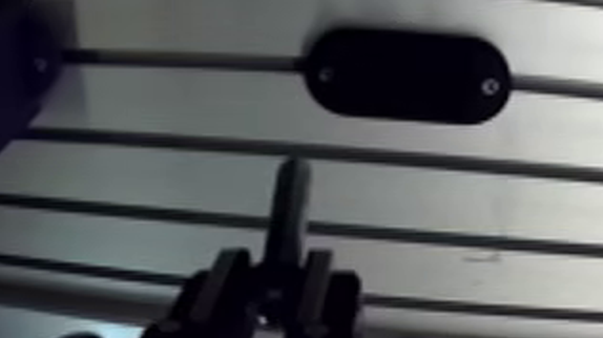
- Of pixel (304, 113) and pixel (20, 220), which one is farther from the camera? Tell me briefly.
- Pixel (20, 220) sits farther back.
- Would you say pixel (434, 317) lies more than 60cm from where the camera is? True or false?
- false
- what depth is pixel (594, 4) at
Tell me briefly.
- Approximately 33.8cm.
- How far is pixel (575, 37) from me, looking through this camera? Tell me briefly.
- Its depth is about 34.5cm.
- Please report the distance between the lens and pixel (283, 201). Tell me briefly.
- It's 19.1cm away.
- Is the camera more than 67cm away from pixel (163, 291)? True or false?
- false
